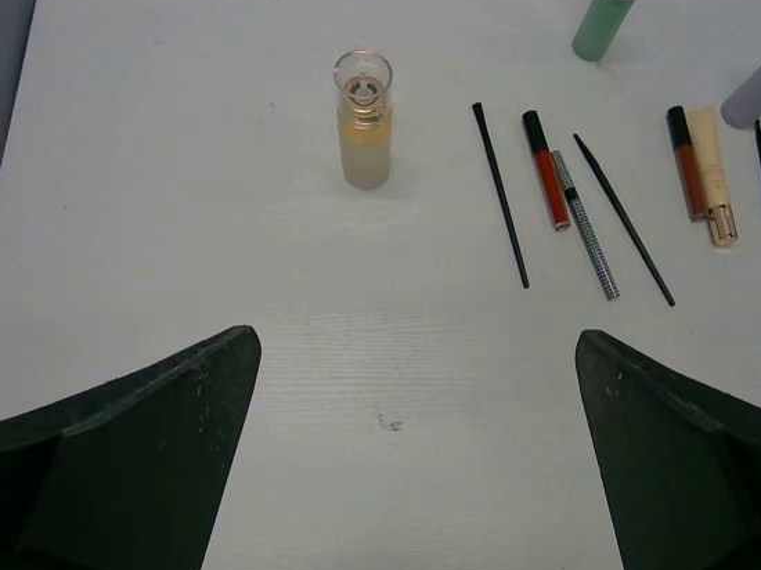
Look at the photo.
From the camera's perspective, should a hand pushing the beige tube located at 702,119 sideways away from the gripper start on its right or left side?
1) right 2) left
2
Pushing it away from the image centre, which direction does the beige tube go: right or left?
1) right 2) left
1
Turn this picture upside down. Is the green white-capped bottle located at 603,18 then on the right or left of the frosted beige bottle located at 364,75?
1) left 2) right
1
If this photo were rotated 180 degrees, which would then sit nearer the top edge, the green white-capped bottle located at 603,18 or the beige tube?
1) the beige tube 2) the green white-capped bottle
1
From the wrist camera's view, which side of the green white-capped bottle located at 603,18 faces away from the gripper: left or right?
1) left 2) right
2
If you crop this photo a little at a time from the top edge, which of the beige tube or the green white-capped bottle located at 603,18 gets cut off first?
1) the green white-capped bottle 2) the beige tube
1
